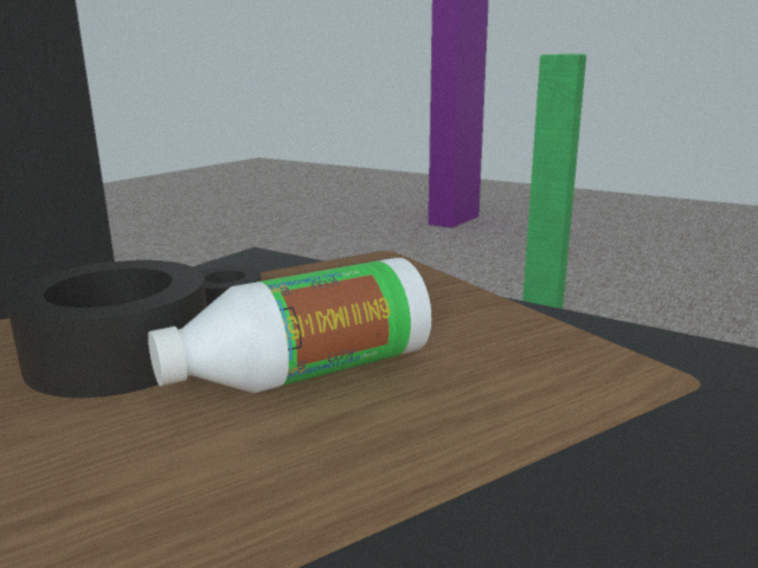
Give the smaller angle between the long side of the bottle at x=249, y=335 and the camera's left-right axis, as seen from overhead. 30 deg
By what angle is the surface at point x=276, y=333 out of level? 67 deg
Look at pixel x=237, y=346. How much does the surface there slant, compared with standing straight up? 16 deg
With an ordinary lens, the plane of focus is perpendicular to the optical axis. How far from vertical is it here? 19 deg
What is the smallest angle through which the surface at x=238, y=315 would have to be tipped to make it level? 46 deg
